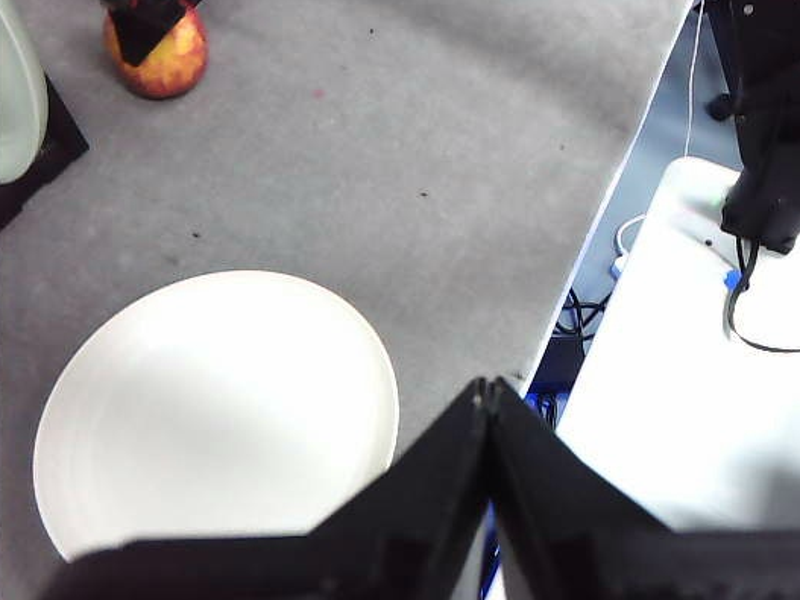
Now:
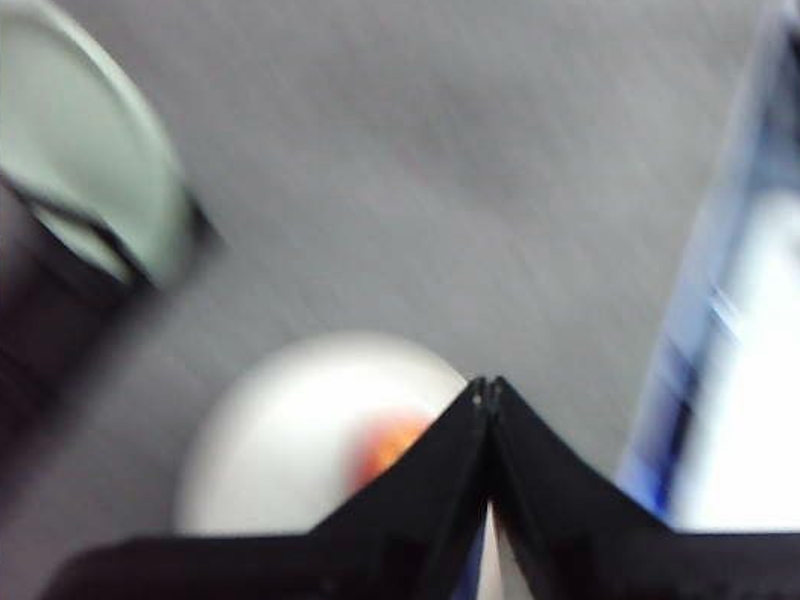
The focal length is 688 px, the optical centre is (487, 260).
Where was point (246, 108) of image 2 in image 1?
hidden
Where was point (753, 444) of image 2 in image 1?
[637, 385]
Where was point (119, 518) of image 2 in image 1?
out of view
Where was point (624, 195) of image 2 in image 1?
[529, 137]
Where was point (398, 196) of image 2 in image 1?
[292, 122]
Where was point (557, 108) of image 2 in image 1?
[466, 43]
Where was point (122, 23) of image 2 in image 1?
out of view
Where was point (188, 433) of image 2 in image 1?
[46, 365]
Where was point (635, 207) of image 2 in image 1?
[538, 150]
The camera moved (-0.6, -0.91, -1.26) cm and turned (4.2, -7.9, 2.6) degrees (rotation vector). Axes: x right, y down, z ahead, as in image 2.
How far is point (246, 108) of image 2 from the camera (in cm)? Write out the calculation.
In image 1: hidden, so can't triangulate
Estimated depth ≈ 65.2 cm
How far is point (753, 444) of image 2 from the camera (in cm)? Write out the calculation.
In image 1: (637, 385)
Lens distortion: small
With the camera's turn undone = (637, 385) rotated by (-4.2, 7.9, -2.6) degrees = (751, 435)
Shift in y = 435 - 444 = -9 px, too small to triangulate
Estimated depth ≈ 45.2 cm
